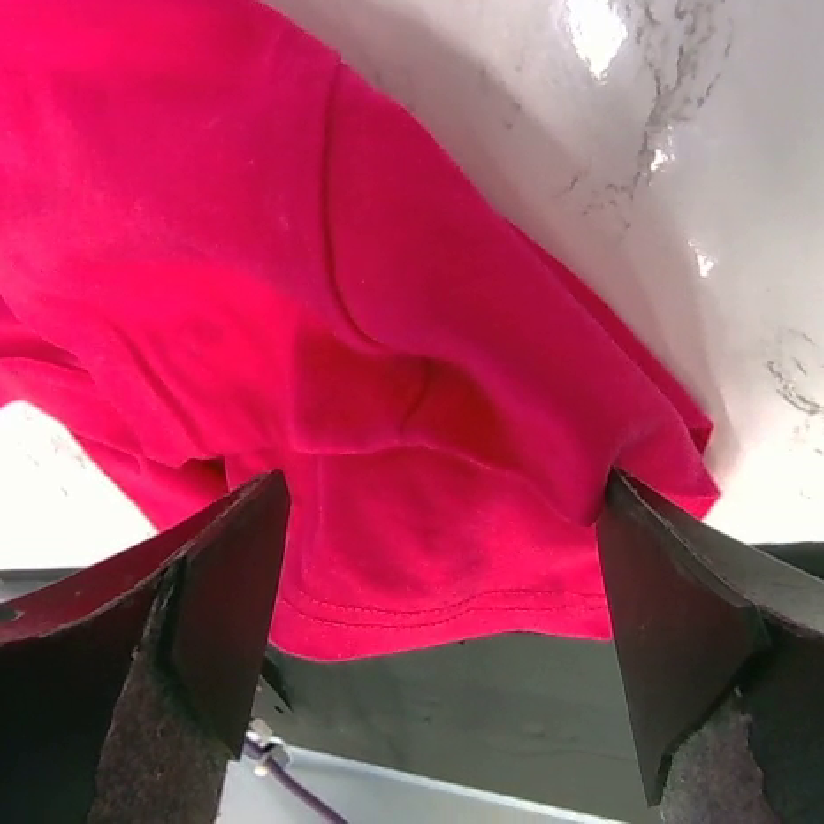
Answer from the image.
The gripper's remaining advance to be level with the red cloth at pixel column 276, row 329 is 4.7 centimetres.
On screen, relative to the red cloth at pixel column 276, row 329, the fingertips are lower.
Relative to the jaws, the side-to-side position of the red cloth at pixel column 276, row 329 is 4.1 centimetres left.
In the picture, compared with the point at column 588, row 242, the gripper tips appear lower.
